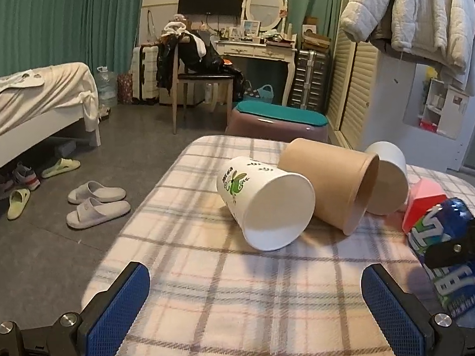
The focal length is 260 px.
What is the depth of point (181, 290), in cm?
17.8
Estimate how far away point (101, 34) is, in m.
2.507
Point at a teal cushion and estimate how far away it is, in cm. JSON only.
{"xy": [251, 107], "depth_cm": 83.5}
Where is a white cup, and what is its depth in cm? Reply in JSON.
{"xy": [272, 202], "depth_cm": 20.9}
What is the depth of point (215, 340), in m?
0.147
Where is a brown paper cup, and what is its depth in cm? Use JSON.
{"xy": [342, 175], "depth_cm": 21.9}
